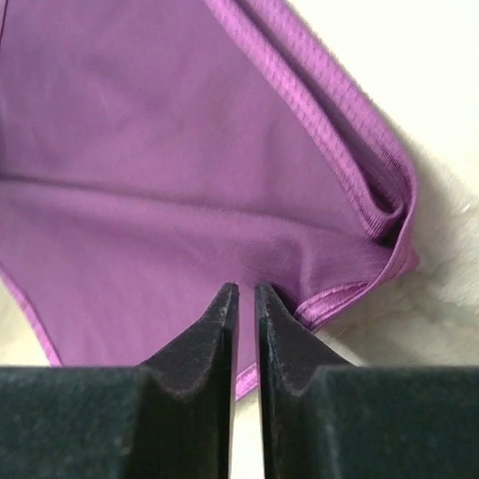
### Tell me whether the cloth at (185, 159) is left or right of the end effector. Answer in JSON.
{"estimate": "left"}

### How much further along its pointing direction must the tool tip go to reach the level of the cloth at (185, 159)? Give it in cm. No need to be exact. Answer in JSON.
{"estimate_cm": 5}

